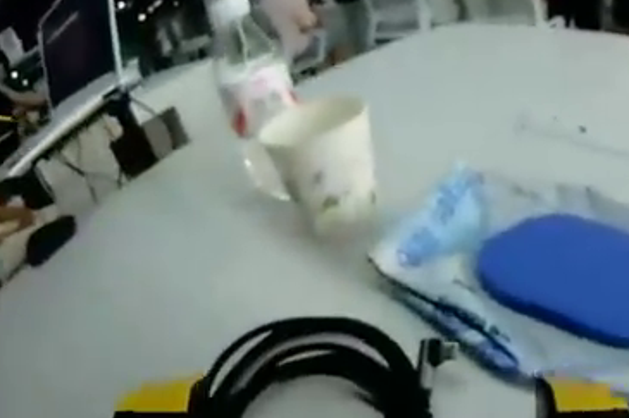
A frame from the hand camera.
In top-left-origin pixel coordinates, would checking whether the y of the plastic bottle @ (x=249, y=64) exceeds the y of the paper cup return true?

no

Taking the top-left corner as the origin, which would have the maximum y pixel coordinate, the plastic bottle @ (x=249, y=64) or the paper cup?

the paper cup

